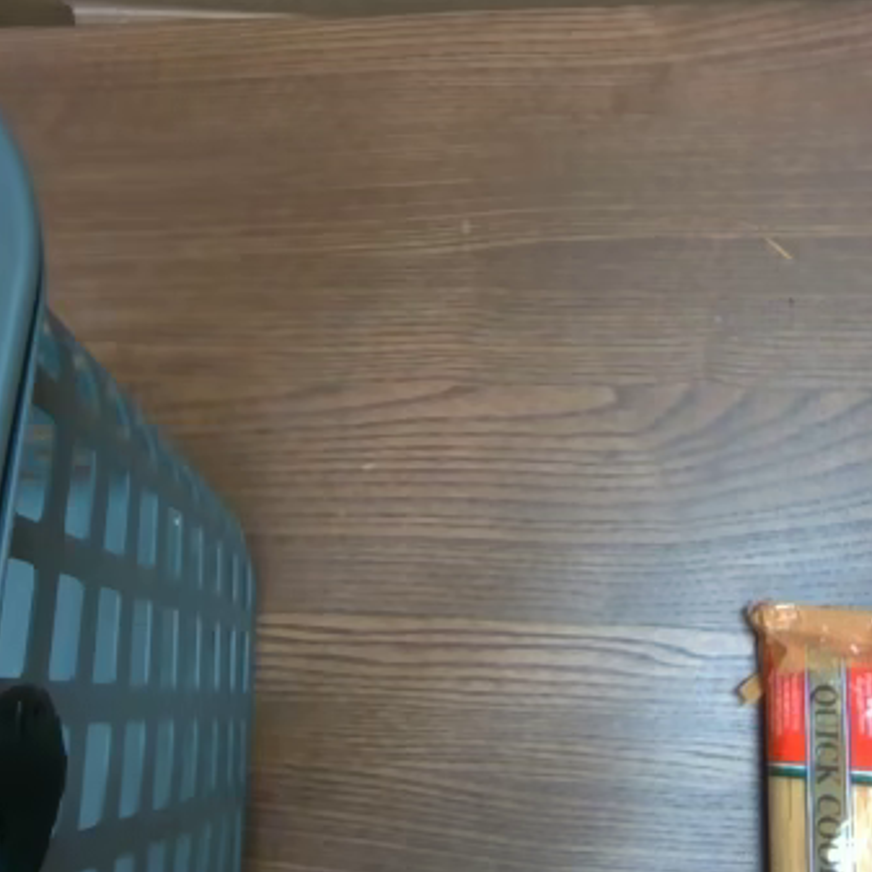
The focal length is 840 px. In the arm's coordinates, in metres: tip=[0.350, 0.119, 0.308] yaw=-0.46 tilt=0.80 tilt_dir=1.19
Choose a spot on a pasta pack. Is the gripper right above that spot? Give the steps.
Pasta pack: pixel (865, 692)
Spot straight below the gripper: (546, 733)
Gap right in the image ≈ 0.136 m
Gap up in the image ≈ 0.016 m
Image right, in the arm's axes = (cos(yaw), sin(yaw)) = (cos(-0.46), sin(-0.46)) = (0.896, -0.444)
Image up, in the arm's axes = (-sin(yaw), cos(yaw)) = (0.444, 0.896)
Move = gap right · image right + gap up · image up = 0.136 · (0.896, -0.444) + 0.016 · (0.444, 0.896) = (0.129, -0.046) m
Target = tip + move = (0.350, 0.119) + (0.129, -0.046) = (0.479, 0.073) m
Length of the move = √(0.129² + (-0.046)²) = 0.137 m
Lined up (within 0.02 m)? 0.137 ≥ 0.02, so no
